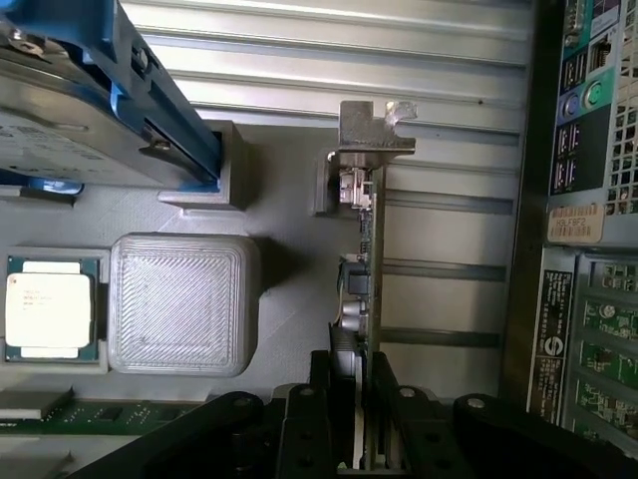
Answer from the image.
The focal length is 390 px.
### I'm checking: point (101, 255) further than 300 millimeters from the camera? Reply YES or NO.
NO

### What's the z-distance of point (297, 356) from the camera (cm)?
21.9 centimeters

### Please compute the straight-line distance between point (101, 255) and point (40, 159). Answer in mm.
70 millimeters

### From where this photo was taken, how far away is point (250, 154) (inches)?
8.6 inches

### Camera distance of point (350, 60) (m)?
0.225 meters

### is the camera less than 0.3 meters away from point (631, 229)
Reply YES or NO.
YES

